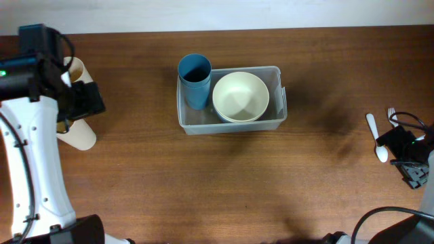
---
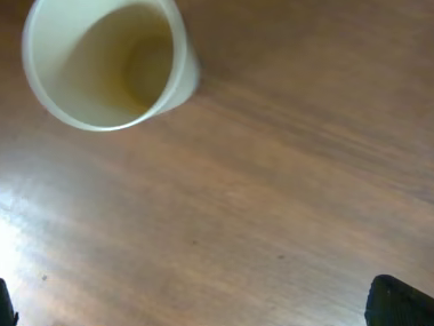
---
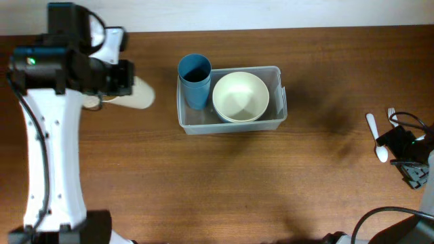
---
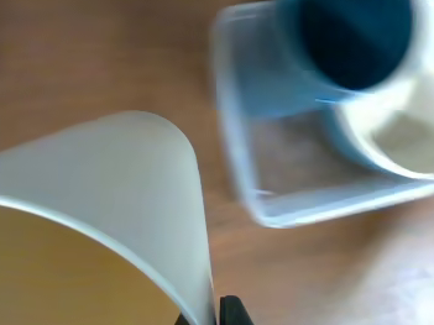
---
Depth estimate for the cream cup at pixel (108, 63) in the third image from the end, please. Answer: Approximately 12.6 in.
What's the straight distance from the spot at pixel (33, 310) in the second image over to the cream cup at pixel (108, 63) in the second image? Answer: Approximately 12.0 in.
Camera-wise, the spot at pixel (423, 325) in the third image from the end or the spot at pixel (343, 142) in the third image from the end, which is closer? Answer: The spot at pixel (423, 325) in the third image from the end.
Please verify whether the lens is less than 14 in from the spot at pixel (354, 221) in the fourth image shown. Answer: No.
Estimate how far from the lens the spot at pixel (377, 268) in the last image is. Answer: Approximately 17.6 in.
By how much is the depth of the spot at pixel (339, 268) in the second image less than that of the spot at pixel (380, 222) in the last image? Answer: 2.5 in.
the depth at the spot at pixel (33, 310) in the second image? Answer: Approximately 16.6 in.
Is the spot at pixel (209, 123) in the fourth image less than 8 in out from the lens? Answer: No.
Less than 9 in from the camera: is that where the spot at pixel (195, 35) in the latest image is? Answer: No.
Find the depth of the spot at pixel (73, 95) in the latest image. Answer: Approximately 15.7 in.
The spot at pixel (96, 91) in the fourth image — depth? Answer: Approximately 15.9 in.
